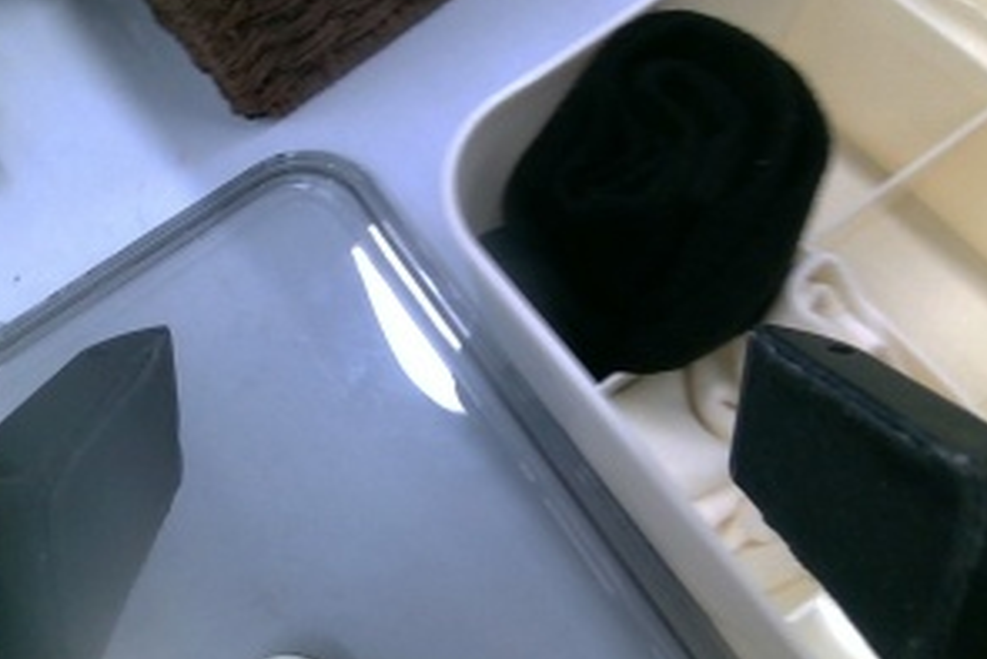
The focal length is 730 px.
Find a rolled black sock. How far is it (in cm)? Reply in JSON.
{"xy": [667, 185], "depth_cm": 14.8}
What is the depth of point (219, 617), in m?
0.205
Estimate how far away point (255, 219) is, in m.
0.241
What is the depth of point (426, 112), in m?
0.245
